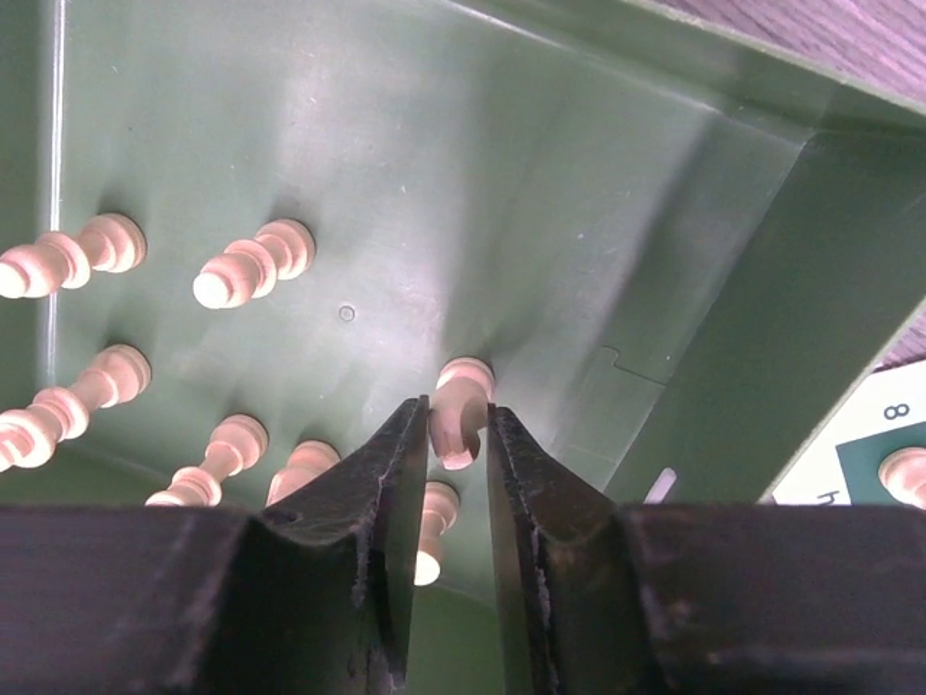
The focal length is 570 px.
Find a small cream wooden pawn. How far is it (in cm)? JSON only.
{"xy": [110, 245], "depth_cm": 15.6}
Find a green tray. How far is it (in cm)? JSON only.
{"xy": [609, 199], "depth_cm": 14.5}
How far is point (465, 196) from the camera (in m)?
0.150
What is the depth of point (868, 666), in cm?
2.9
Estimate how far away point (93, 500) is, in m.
0.188
